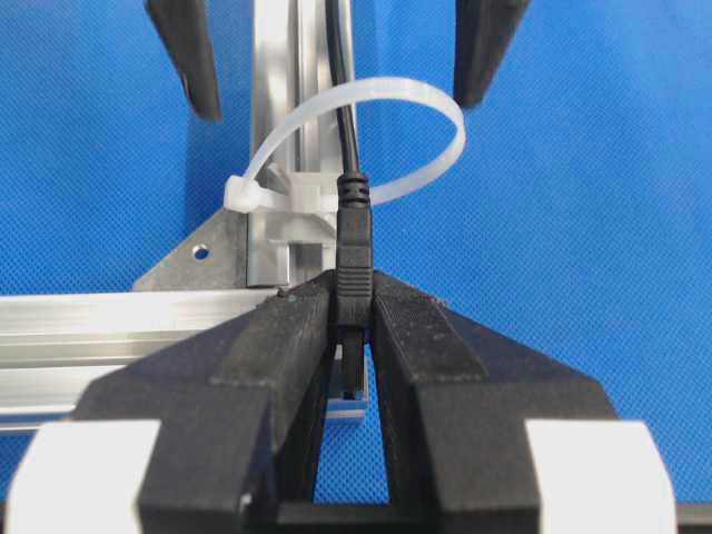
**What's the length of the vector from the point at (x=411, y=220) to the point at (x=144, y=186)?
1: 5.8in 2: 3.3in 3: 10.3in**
2

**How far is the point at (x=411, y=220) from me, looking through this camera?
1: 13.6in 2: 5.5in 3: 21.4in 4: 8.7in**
4

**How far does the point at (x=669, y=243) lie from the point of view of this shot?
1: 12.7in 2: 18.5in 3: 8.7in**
3

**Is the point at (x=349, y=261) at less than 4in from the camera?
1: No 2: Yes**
1

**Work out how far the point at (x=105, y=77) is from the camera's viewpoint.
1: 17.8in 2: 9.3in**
2

